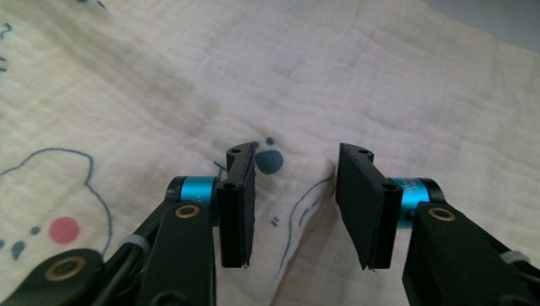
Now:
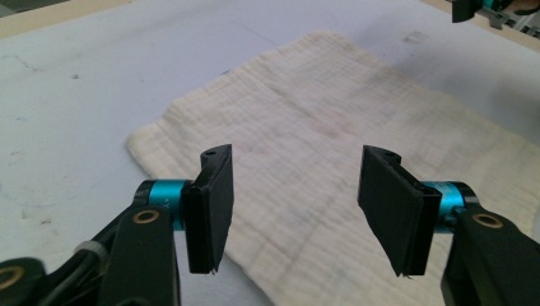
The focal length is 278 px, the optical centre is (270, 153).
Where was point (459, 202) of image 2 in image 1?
on the gripper
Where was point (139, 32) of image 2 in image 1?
out of view
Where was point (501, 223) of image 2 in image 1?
on the gripper
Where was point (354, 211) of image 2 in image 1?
hidden
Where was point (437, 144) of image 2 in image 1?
[377, 66]
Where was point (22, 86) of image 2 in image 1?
out of view
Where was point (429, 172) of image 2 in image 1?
[364, 130]
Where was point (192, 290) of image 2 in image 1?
out of view
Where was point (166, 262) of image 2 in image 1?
on the gripper
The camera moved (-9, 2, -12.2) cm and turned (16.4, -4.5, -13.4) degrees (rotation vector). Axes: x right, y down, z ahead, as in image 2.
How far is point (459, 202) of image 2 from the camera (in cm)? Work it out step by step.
Match in image 1: it moves with the camera, so can't triangulate
Depth: about 7.5 cm
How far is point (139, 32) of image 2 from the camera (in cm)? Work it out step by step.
Match in image 1: out of view, so can't triangulate
Depth: about 30.9 cm
